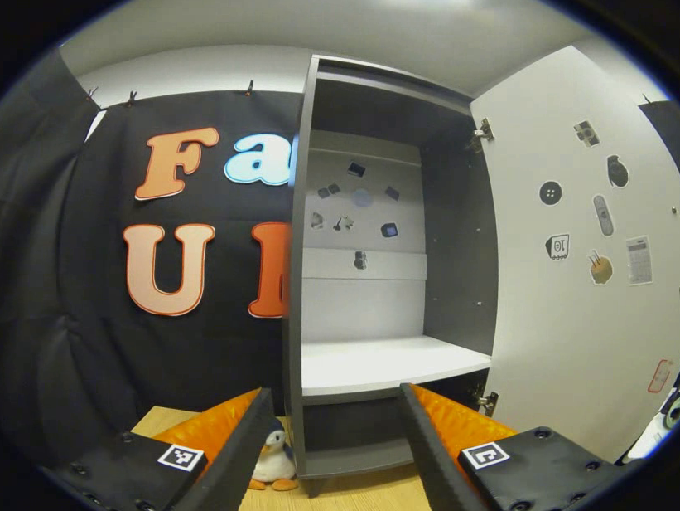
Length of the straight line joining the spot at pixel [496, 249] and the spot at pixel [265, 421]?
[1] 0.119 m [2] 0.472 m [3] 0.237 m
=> 2
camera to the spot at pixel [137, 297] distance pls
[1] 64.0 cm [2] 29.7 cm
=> 1
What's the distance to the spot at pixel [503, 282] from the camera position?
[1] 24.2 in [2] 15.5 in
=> 2
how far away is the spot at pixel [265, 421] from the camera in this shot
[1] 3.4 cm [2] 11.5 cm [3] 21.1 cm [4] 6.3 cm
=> 2
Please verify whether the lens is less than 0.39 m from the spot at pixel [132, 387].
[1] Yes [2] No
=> 2
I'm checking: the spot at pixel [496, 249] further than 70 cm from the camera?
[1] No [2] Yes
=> 1
